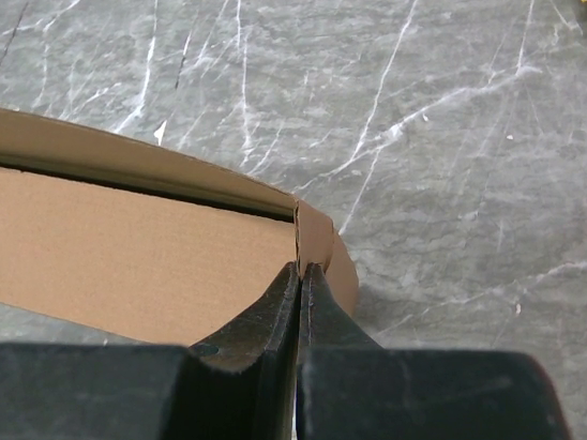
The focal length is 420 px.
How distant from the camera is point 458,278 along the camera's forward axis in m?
0.336

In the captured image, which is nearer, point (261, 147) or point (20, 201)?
point (20, 201)

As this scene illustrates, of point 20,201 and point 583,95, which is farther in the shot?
point 583,95

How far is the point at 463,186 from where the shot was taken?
360 millimetres

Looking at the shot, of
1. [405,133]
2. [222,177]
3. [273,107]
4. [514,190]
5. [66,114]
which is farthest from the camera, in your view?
[66,114]

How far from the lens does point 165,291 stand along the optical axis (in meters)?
0.187

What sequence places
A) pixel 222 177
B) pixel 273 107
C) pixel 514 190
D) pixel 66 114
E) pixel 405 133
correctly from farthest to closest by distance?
1. pixel 66 114
2. pixel 273 107
3. pixel 405 133
4. pixel 514 190
5. pixel 222 177

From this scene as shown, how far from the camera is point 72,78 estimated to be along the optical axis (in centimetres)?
47.6

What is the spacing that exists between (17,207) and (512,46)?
1.398 feet

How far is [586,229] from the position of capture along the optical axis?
0.330 meters

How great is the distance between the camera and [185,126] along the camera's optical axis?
42.9 centimetres

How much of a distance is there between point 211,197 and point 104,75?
36.0cm

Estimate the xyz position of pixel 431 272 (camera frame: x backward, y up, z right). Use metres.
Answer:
(-0.341, -0.043, 0.114)

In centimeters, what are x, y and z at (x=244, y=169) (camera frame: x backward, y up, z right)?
(-40.2, 4.8, -4.6)

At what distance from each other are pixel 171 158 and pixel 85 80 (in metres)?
0.381

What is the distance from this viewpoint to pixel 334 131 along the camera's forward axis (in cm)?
39.9

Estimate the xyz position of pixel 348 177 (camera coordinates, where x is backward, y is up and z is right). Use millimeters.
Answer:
(-382, 39, 50)

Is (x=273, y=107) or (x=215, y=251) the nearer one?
(x=215, y=251)

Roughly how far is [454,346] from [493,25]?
0.315 m

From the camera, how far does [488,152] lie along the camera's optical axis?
36.6cm

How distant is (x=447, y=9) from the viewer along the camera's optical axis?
1.390 ft

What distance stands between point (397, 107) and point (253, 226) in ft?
0.870

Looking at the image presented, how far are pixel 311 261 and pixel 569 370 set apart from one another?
0.870 ft
